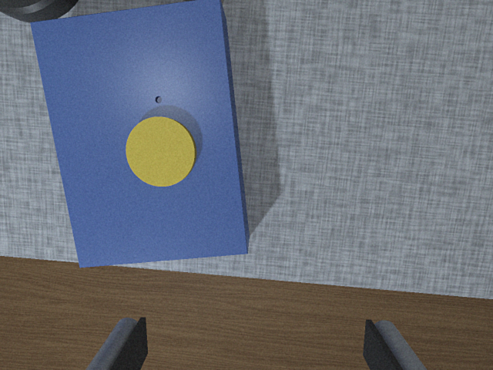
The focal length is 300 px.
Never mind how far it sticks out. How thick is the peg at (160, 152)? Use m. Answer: roughly 0.05 metres
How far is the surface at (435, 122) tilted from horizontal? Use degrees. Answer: roughly 0 deg
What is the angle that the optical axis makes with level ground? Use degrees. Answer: roughly 80 deg
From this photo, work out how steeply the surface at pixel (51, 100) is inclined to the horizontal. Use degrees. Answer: roughly 0 deg
